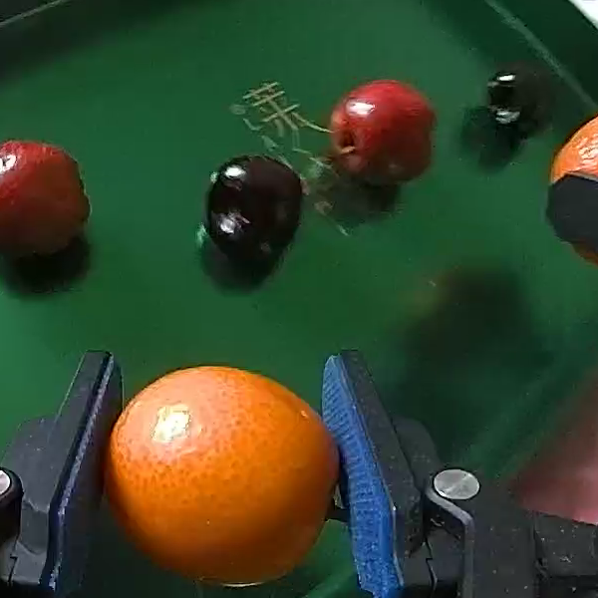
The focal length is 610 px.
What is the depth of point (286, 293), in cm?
17.8
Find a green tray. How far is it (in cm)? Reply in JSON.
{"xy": [154, 43], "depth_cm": 21.8}
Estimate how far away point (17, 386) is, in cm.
15.2
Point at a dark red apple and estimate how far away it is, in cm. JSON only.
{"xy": [382, 125], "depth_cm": 18.2}
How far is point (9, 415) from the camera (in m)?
0.15
